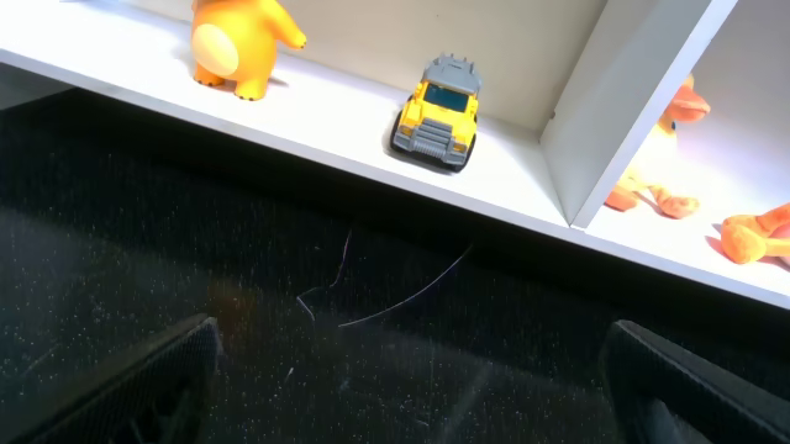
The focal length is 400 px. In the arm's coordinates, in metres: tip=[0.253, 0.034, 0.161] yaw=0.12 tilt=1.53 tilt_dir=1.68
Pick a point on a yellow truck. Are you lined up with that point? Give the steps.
Yellow truck: at (438, 112)
Where the gripper would land if lowered straight down: below the picture
Offset right in the picture ≈ 0.022 m
Offset up in the picture ≈ 0.231 m
Picture right, in the arm's axes = (cos(yaw), sin(yaw)) = (cos(0.12), sin(0.12)) = (0.993, 0.120)
Picture up, in the arm's axes = (-sin(yaw), cos(yaw)) = (-0.120, 0.993)
Move = offset right × picture right + offset up × picture up = 0.022 × (0.993, 0.120) + 0.231 × (-0.120, 0.993) = (-0.006, 0.232) m
Target = tip + move = (0.253, 0.034) + (-0.006, 0.232) = (0.247, 0.266) m
Length of the move = √((-0.006)² + 0.232²) = 0.232 m
Lined up (within 0.02 m)? 0.232 ≥ 0.02, so no
